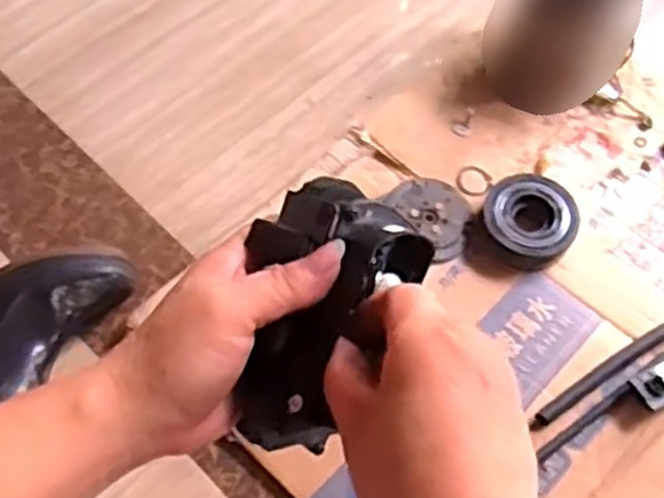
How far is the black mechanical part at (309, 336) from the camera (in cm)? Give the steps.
Edge pixels: (382, 203), (245, 440)
Physical size ≈ 12.9 cm
Apparent size = sqrt((382 - 245)^2 + (440 - 203)^2) = 274 px
Focal length ≈ 810 px
Depth = focal length * physical size / apparent size = 810 * 12.9 / 274 = 38.1 cm
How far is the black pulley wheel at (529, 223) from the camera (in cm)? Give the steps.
Edge pixels: (479, 221), (580, 221)
Physical size ≈ 11.2 cm
Apparent size = 580 - 479 = 101 px
Depth = focal length * physical size / apparent size = 810 * 11.2 / 101 = 89.8 cm
